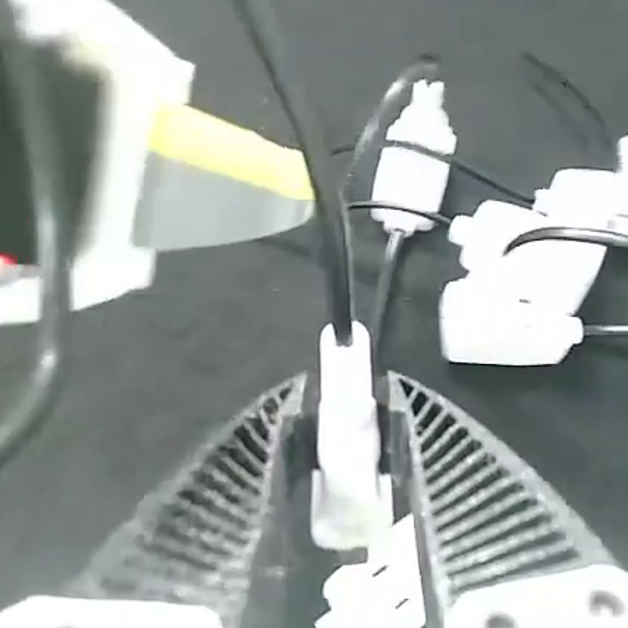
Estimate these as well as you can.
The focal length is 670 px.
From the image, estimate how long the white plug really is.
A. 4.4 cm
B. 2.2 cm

A

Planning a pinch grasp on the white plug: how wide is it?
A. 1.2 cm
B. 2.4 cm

A

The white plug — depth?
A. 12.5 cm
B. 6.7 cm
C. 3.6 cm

A

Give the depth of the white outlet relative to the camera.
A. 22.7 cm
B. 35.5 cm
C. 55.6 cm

A

